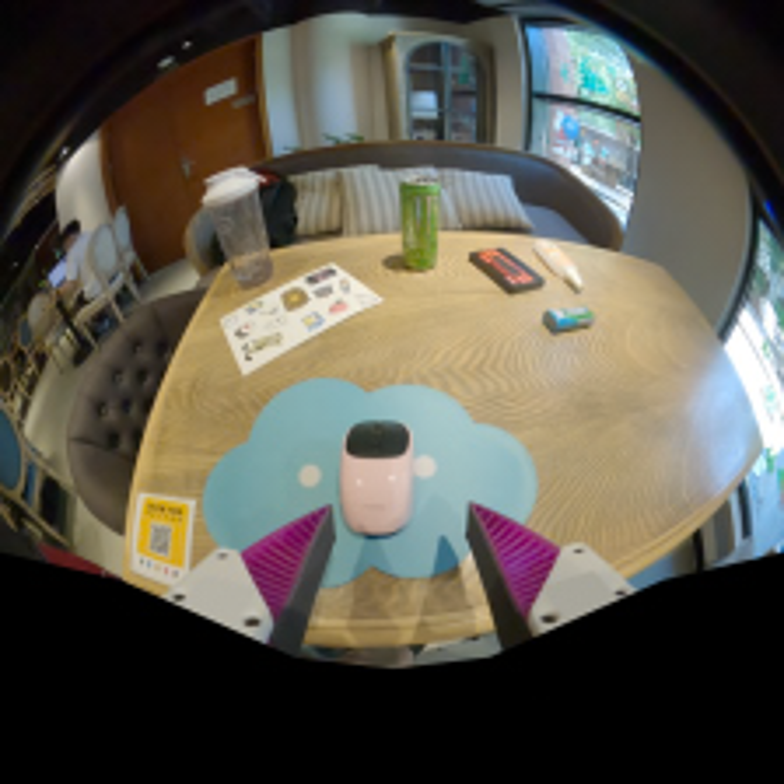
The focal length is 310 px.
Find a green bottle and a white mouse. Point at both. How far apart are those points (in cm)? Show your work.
Green bottle: pixel (421, 201), depth ~ 36.9 cm
White mouse: pixel (376, 460), depth ~ 23.6 cm
Difference in the image plane ~ 32.5 cm
Depth difference = 36.9 - 23.6 = 13.3 cm
Distance = sqrt(difference in the image plane**2 + depth difference**2) = sqrt(32.5**2 + 13.3**2) = 35.1 cm
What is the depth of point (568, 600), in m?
0.062
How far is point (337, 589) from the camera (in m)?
0.206
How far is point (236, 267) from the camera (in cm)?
43.5
